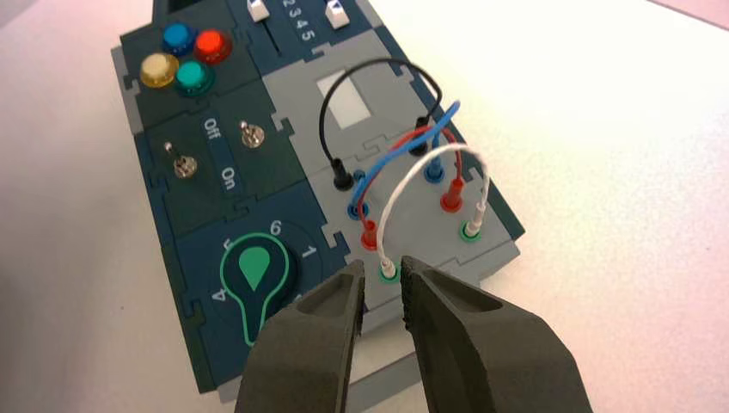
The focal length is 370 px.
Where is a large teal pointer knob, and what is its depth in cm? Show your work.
Location: (256, 279)
Endpoints: (232, 296), (290, 273)
Apparent size = √((290 - 232)² + (296 - 273)²) = 62 px
True size ≈ 3.5 cm
Distance = focal length · true size / apparent size = 370 · 3.5 / 62 = 20.9 cm
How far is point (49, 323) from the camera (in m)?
0.322
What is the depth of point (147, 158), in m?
0.271
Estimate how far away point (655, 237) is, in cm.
30.2
